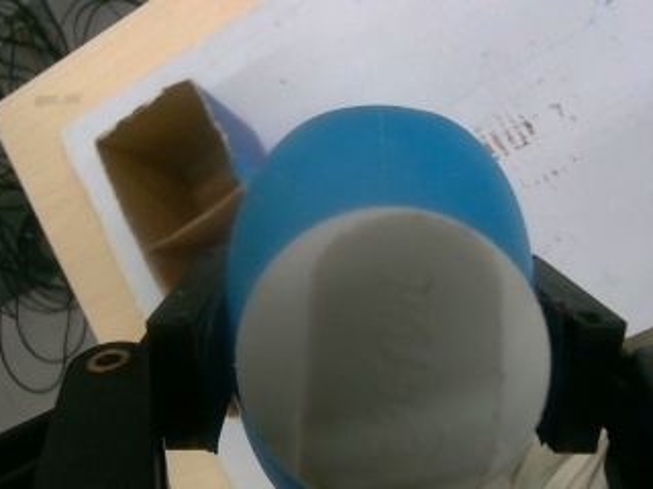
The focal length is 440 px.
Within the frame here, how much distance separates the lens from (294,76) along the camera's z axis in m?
0.493

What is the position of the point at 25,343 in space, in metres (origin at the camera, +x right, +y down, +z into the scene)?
(-0.955, 0.314, 1.383)

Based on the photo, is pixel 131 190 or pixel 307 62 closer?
pixel 131 190

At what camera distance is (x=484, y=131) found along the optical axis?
0.467 m

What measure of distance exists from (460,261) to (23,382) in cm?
171.8

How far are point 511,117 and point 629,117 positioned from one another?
11.5 centimetres

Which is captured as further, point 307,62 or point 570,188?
point 307,62

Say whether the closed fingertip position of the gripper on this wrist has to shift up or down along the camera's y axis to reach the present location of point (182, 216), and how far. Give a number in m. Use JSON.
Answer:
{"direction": "up", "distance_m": 0.036}

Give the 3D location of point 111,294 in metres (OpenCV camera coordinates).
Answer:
(-0.274, 0.064, 0.559)

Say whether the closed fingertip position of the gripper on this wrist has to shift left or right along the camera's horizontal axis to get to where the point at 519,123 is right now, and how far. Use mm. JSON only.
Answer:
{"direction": "right", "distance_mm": 193}

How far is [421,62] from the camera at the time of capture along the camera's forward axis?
1.557 ft

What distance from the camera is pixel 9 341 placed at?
54.75 inches

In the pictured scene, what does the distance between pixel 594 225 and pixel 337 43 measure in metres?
0.332

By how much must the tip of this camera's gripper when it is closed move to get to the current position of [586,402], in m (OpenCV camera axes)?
(0.034, 0.018, -0.041)

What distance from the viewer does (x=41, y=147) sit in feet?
1.818

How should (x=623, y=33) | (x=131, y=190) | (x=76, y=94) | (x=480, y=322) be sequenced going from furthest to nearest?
(x=76, y=94) > (x=623, y=33) > (x=131, y=190) > (x=480, y=322)

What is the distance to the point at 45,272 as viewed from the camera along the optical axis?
1233 mm

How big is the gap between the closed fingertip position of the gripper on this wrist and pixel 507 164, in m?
0.406

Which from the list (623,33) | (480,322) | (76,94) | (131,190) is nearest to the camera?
(480,322)

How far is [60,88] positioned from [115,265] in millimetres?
231

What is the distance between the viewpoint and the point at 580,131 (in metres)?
0.455

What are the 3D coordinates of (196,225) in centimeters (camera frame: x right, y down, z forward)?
(-10.3, -1.6, 35.2)

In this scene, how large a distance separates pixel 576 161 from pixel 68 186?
0.591 meters

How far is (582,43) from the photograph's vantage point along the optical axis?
0.454 meters

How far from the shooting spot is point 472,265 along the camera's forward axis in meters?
0.058

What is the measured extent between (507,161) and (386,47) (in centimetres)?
17.8

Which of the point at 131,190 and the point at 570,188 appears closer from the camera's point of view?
the point at 131,190
